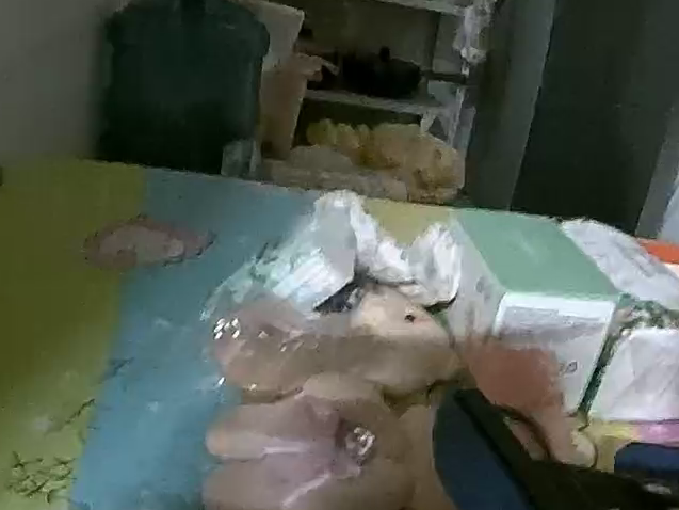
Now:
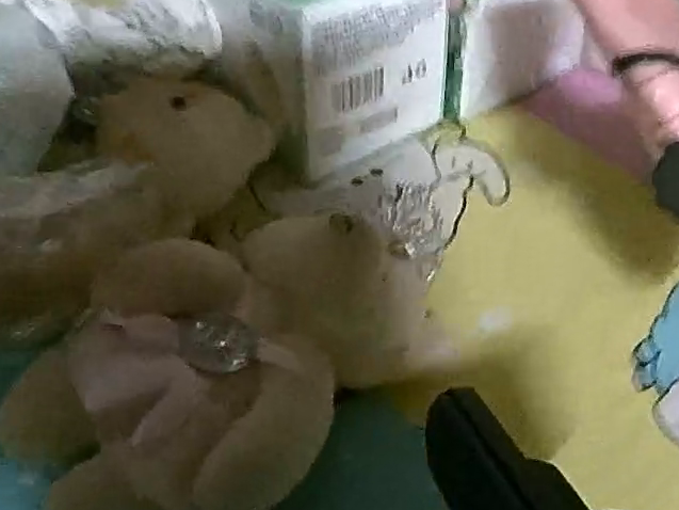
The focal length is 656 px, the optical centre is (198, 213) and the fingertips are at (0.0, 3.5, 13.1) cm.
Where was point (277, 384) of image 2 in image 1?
[372, 478]
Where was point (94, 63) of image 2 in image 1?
[371, 270]
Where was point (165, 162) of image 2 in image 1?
[388, 348]
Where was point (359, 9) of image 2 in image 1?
[543, 308]
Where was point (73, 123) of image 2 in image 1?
[341, 298]
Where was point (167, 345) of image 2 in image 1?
[328, 428]
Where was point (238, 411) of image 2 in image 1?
[340, 476]
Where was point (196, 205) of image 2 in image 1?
[390, 381]
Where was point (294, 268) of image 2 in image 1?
[419, 432]
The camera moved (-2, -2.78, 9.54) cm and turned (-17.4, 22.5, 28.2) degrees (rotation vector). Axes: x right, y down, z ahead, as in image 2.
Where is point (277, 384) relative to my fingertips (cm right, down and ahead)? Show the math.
Same point in image 1: (372, 478)
Lens distortion: noticeable, but triangulation still works here
With the camera's turn undone = (372, 478) rotated by (17.4, -22.5, -28.2) degrees = (163, 223)
Disparity in y = 223 - 384 = -161 px
Pixels from centre = 223 - 213 = 10 px
Depth = (focal length * move down - pixels from centre * move ahead) / disparity = (656 * (-2.78) - 10 * 9.54) / (-161) = (-1823.68 - 95.4) / (-161) = -1919.08 / (-161) = 11.9 cm
Right of the camera = (x - centre x) * depth / focal length = (277 - 198) * 11.9 / 656 = 1.4 cm
Down from the camera = (y - centre y) * depth / focal length = (384 - 213) * 11.9 / 656 = 3.1 cm
Offset = (right, down, depth) - fingertips = (1.4, 3.1, 11.9) - (0.0, 3.5, 13.1) = (1.4, -0.4, -1.2) cm
Between the fingers? yes
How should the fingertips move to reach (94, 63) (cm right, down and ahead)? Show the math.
Same point in image 1: (371, 270)
Lens distortion: too large to triangulate
Estimated depth ≈ 18.6 cm
Right of the camera ≈ -3.0 cm
Down from the camera ≈ -4.4 cm
Offset = (right, down, depth) - fingertips = (-3.0, -4.4, 18.6) - (0.0, 3.5, 13.1) = (-3.0, -7.9, 5.5) cm
Between the fingers? no
